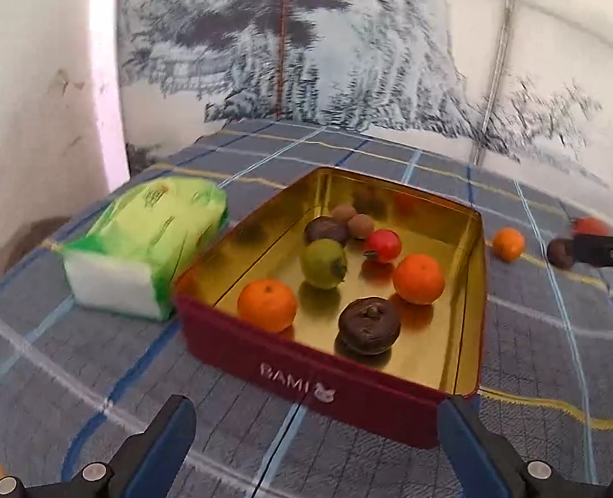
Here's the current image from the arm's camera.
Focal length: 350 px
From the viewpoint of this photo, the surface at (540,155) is 68.6 centimeters away.
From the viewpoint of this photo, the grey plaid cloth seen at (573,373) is 20.5 centimeters away.
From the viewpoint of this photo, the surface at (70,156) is 81.0 centimeters away.
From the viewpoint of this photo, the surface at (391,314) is 21.5 centimeters away.
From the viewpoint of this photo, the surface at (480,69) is 64.4 centimeters away.
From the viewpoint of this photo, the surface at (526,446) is 15.4 centimeters away.
